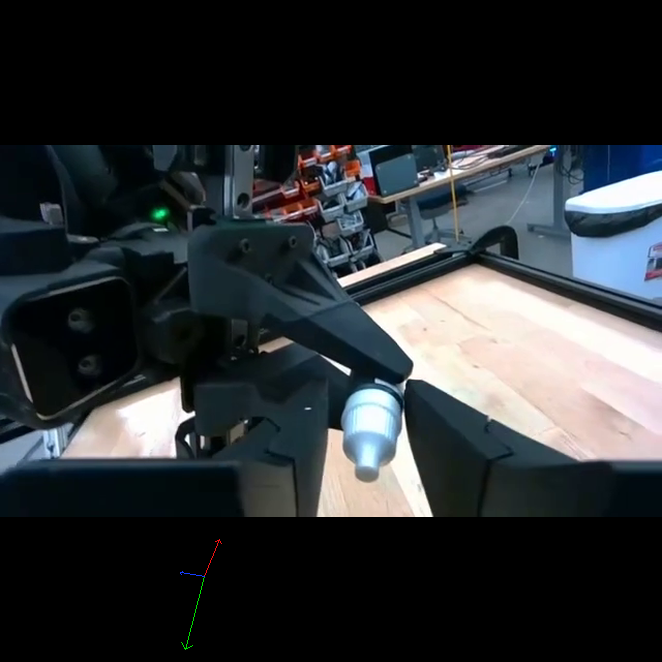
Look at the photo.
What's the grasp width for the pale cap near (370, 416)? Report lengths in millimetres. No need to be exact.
about 16 mm

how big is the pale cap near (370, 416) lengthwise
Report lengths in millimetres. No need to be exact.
about 28 mm

